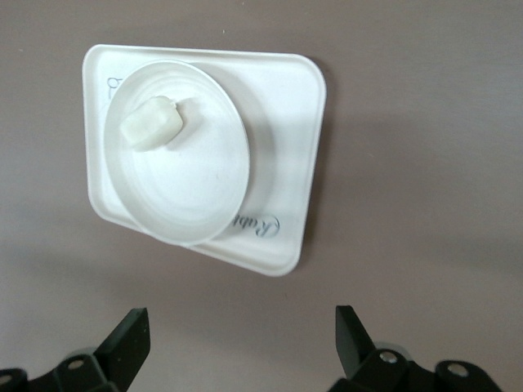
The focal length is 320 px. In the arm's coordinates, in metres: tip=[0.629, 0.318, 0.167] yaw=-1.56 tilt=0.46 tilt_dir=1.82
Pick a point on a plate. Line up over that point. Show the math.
Plate: pixel (189, 176)
Where the gripper would land: (325, 223)
Gap right in the image ≈ -0.158 m
Gap up in the image ≈ 0.039 m
Image right, in the arm's axes = (cos(yaw), sin(yaw)) = (cos(-1.56), sin(-1.56)) = (0.011, -1.000)
Image up, in the arm's axes = (-sin(yaw), cos(yaw)) = (1.000, 0.011)
Move = gap right * image right + gap up * image up = -0.158 * (0.011, -1.000) + 0.039 * (1.000, 0.011) = (0.037, 0.158) m
Goal = tip + move = (0.629, 0.318) + (0.037, 0.158) = (0.666, 0.476) m
Length of the move = sqrt(0.037^2 + 0.158^2) = 0.162 m
Already lined up (within 0.02 m)? 0.162 >= 0.02, so no
